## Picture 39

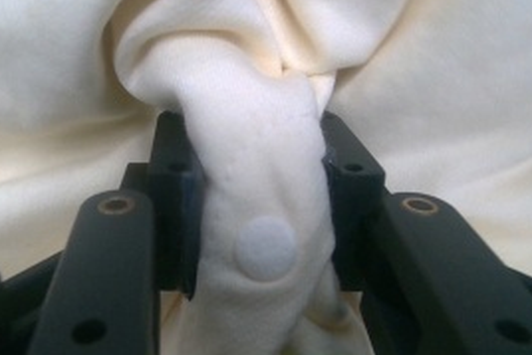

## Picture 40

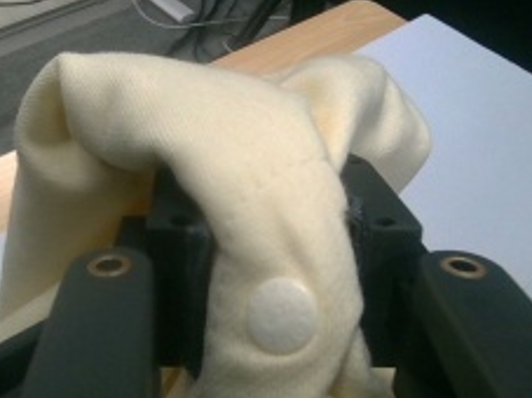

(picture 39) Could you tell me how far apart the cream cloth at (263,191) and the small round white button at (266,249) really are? 1.1 cm
